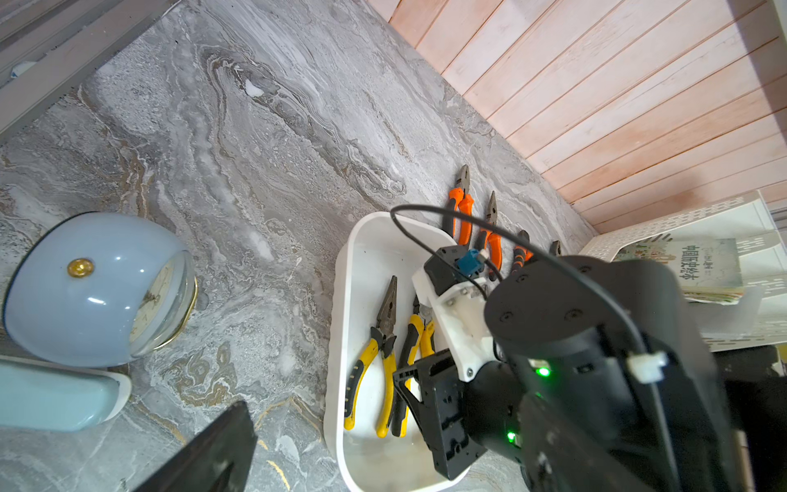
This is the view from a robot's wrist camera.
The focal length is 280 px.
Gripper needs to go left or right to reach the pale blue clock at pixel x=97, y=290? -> Left.
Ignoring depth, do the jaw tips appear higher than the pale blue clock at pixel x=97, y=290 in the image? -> No.
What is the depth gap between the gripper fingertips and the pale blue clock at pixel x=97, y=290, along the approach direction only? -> Approximately 5.7 cm.
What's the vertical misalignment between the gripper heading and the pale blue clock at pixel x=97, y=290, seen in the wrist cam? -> Up: 0.7 cm.
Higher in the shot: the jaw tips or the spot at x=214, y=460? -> The jaw tips.
